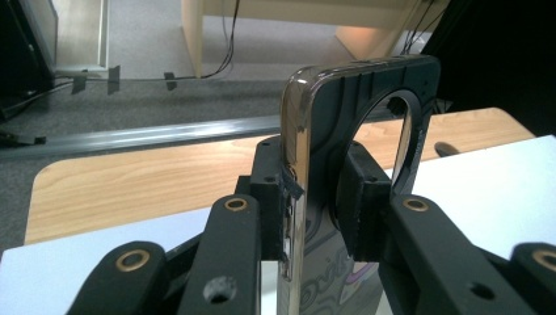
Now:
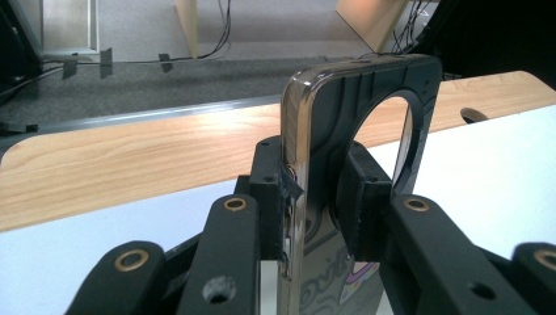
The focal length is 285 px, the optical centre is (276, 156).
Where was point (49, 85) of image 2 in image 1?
[58, 100]
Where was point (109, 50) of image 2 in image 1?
[117, 67]
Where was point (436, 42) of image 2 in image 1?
hidden
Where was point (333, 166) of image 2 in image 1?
on the gripper
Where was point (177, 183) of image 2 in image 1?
[180, 204]
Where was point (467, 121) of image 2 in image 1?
[440, 154]
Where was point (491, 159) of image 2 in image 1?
[455, 191]
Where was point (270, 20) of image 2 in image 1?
[272, 43]
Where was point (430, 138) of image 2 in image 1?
hidden
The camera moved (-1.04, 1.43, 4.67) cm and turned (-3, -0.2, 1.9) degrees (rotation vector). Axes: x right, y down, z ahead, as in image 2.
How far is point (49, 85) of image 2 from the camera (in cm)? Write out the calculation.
Match in image 1: (58, 100)
Lens distortion: small
Without the rotation = (58, 100) rotated by (3, 0.2, -1.9) degrees = (55, 92)
Disparity in y = 92 − 85 = 7 px, too small to triangulate
Estimated depth ≈ 114.4 cm
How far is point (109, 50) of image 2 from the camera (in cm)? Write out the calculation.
Match in image 1: (117, 67)
Lens distortion: small
Without the rotation = (117, 67) rotated by (3, 0.2, -1.9) degrees = (112, 56)
Disparity in y = 56 − 50 = 6 px, too small to triangulate
Estimated depth ≈ 134.0 cm
